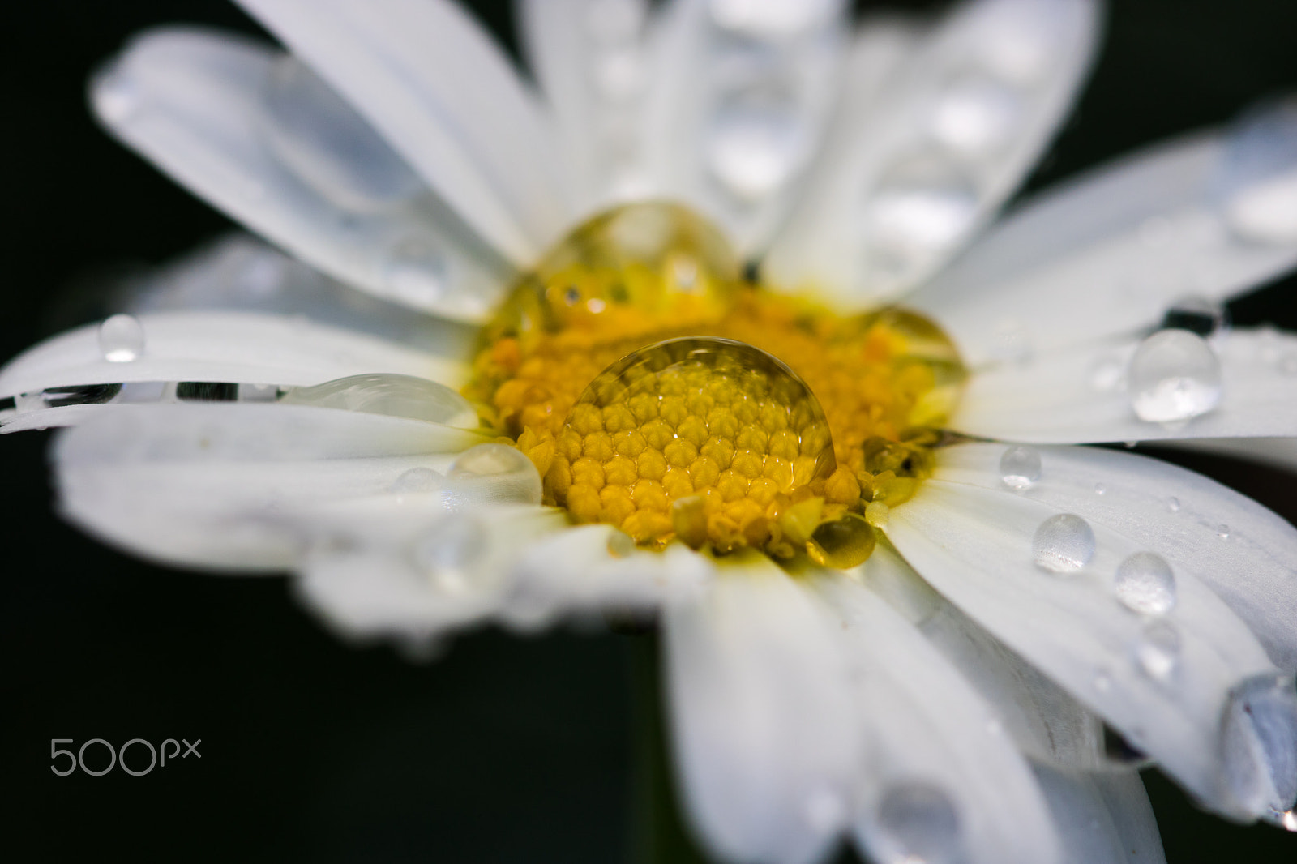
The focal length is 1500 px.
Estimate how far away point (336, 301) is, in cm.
3.7
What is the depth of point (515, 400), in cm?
3.5
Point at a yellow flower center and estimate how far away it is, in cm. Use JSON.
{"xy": [710, 395], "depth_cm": 3.4}
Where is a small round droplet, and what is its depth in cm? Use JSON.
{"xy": [1174, 378], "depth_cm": 3.3}
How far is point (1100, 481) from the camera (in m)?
0.03
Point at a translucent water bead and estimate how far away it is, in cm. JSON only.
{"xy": [389, 397], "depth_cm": 3.1}
